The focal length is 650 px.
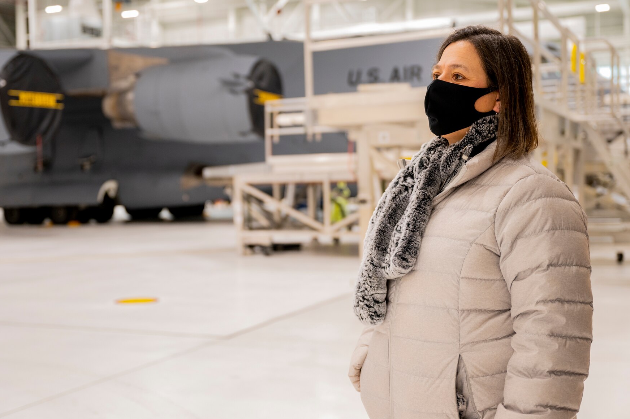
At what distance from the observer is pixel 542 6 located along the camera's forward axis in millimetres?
6343

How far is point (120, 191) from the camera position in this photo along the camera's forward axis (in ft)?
53.7

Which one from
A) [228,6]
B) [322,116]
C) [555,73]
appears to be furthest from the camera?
[228,6]

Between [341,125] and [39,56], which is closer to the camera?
[341,125]

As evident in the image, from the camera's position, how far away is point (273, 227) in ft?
34.8

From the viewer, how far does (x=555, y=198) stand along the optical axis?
1.34 m

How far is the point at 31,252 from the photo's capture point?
36.3 ft

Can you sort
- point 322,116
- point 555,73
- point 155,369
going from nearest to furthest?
point 155,369
point 322,116
point 555,73

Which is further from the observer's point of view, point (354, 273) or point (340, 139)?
point (340, 139)

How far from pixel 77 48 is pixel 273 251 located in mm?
8004

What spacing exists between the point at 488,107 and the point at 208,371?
296cm

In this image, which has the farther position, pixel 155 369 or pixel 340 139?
pixel 340 139

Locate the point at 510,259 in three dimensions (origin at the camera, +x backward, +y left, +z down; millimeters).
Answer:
(-1342, -402, 102)

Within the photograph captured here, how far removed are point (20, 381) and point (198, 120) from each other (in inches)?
391

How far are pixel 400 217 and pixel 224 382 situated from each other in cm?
248

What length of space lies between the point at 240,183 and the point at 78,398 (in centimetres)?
691

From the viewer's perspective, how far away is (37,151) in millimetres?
15947

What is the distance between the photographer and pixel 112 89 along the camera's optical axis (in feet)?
49.3

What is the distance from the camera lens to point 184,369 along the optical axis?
13.3 feet

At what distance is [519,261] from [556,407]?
29 cm

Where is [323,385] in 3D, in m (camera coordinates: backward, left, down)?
(-3.70, -0.05, 0.99)

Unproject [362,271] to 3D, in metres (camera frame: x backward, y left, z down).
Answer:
(-1.59, -0.12, 0.15)

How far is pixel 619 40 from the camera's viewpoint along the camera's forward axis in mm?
25865
